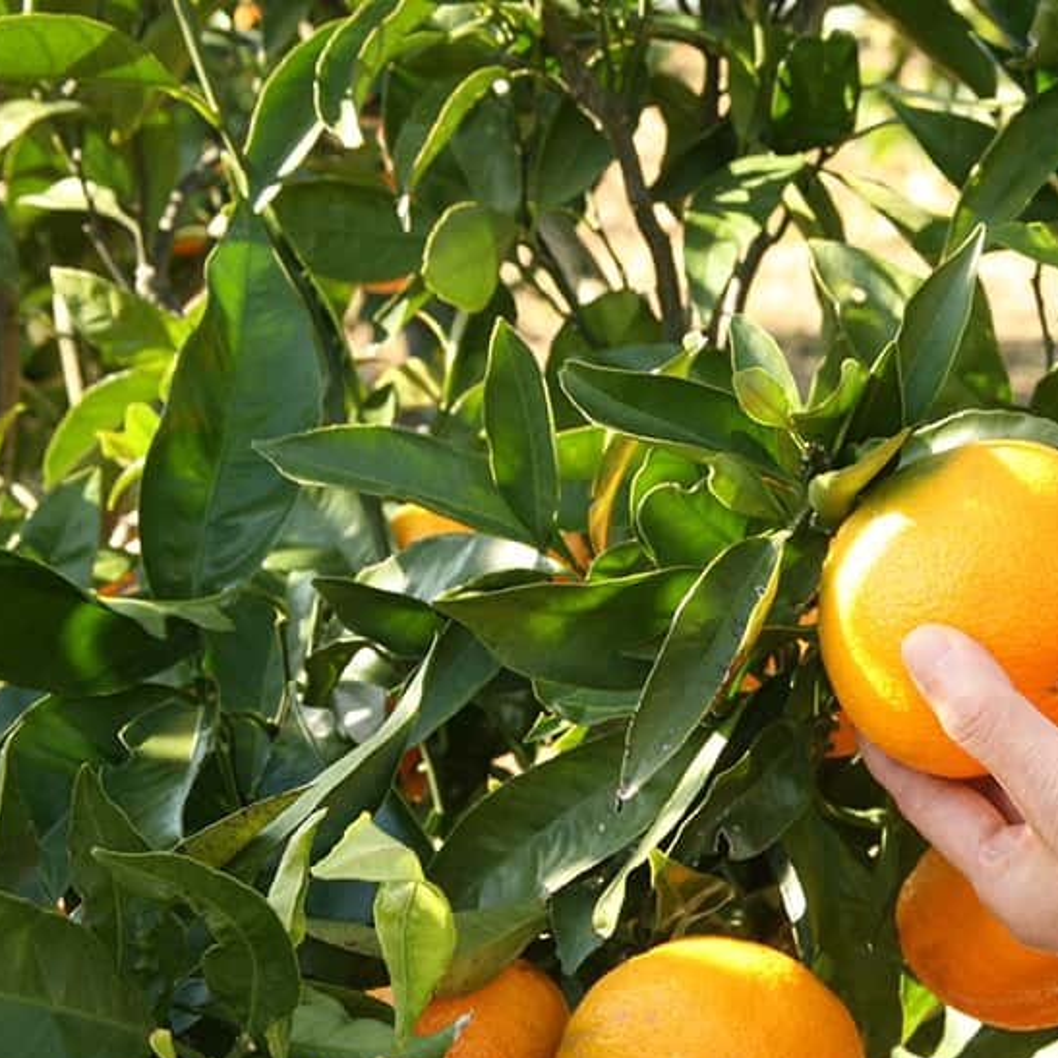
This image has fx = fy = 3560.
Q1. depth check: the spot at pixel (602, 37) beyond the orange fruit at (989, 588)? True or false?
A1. true

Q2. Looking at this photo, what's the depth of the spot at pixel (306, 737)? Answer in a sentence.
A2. In camera coordinates, the spot at pixel (306, 737) has a depth of 911 millimetres.

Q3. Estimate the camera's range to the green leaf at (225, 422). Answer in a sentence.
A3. From the lens, the green leaf at (225, 422) is about 925 millimetres away.

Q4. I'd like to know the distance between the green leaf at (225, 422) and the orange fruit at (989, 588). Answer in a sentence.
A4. The distance from the green leaf at (225, 422) to the orange fruit at (989, 588) is 221 millimetres.

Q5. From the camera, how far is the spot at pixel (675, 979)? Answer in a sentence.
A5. The estimated depth of the spot at pixel (675, 979) from the camera is 879 millimetres.

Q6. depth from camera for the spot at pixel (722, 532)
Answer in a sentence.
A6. The camera sees the spot at pixel (722, 532) at a depth of 871 millimetres.

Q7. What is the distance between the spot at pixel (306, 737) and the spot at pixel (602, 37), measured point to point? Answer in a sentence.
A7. The segment joining the spot at pixel (306, 737) and the spot at pixel (602, 37) has a length of 225 millimetres.

